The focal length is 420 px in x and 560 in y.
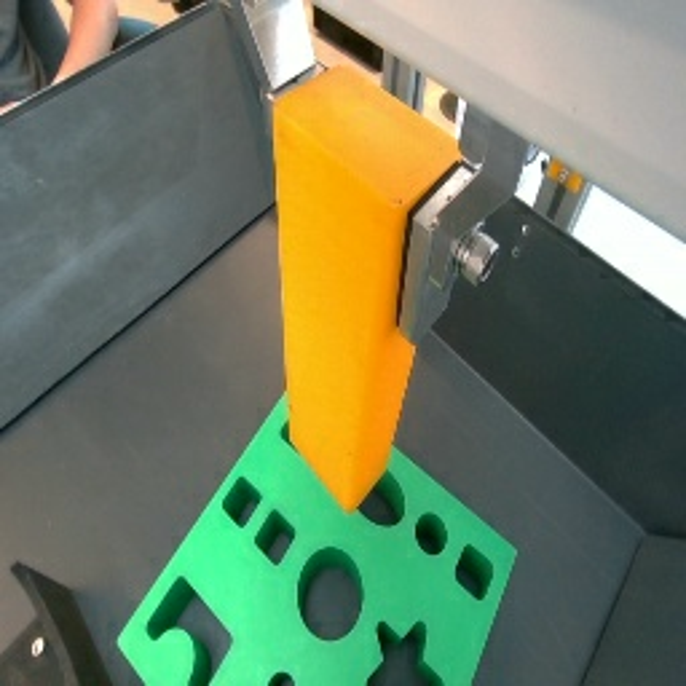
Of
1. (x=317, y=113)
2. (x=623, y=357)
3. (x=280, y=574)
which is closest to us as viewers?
(x=317, y=113)

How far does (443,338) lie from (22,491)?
0.466 m

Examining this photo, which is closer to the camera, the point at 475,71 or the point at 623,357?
the point at 475,71

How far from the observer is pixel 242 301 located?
1.720ft

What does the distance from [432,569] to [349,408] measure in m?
0.219

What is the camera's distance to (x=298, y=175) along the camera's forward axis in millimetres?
125

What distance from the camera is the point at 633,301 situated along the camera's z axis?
1.110 feet

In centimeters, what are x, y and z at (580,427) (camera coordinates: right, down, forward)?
(24.0, 6.2, 40.7)

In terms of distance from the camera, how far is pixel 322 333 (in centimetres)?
15.6

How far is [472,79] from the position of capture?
0.245 ft

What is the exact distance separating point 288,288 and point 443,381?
0.341 metres

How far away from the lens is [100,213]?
495 mm

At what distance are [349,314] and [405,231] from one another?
0.111ft

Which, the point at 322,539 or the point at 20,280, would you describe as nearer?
the point at 322,539

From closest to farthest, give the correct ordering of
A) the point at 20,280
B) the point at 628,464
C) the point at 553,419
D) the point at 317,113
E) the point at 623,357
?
the point at 317,113, the point at 623,357, the point at 628,464, the point at 553,419, the point at 20,280

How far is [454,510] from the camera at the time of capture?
0.356 m

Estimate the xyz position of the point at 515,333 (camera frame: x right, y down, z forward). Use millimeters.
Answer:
(184, -7, 425)

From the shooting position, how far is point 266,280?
0.539 meters

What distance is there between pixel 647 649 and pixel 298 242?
1.239 ft

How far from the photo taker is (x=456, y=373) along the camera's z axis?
0.473 m

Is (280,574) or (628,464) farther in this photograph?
(628,464)

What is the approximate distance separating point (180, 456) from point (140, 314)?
163 millimetres

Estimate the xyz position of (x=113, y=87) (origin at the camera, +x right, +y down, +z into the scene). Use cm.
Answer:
(-26.7, -23.1, 49.9)
